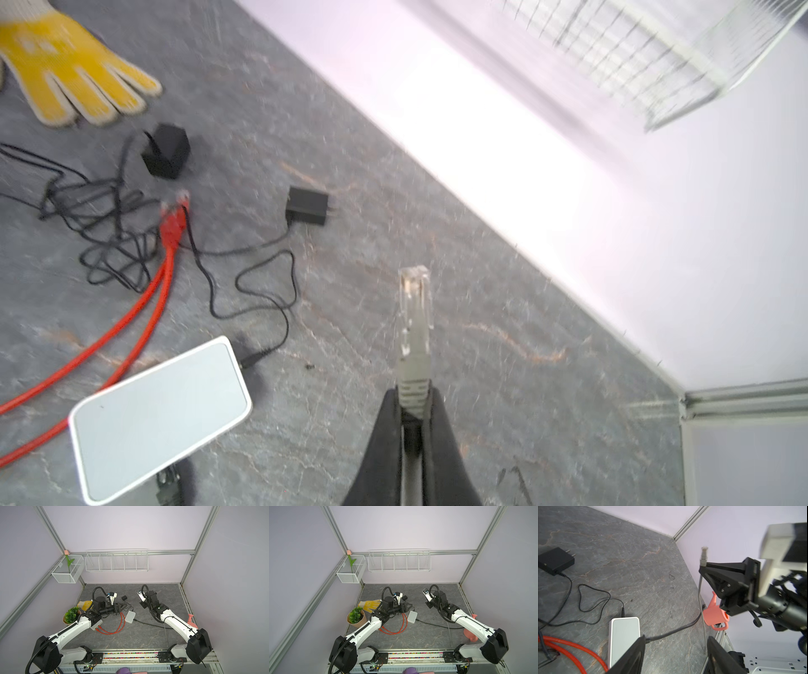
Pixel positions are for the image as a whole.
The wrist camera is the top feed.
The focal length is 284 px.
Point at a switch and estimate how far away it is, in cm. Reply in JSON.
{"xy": [159, 416], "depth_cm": 22.2}
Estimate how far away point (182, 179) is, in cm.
34.0
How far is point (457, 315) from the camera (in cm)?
39.0
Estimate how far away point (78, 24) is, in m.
0.375
